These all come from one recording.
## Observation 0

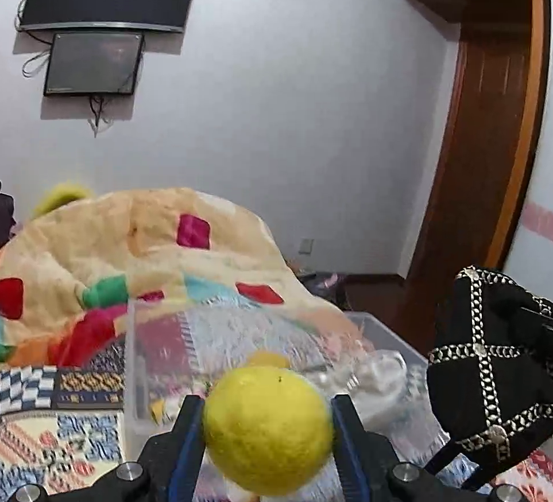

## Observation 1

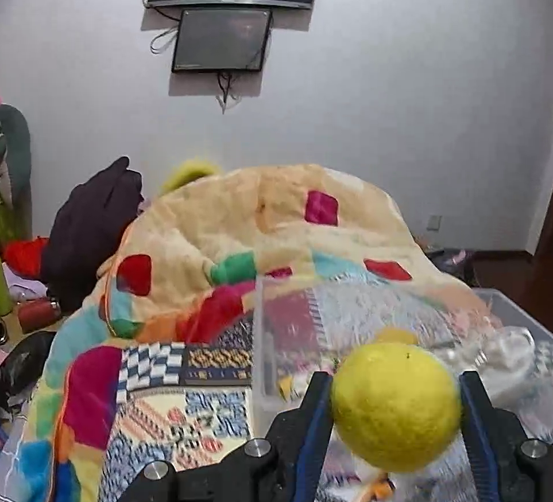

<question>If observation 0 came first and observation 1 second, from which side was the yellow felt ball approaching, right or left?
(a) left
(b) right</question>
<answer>a</answer>
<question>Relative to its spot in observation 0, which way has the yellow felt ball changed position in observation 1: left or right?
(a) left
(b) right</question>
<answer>b</answer>
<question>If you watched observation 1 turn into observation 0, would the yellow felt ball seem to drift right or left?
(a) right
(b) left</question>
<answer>b</answer>
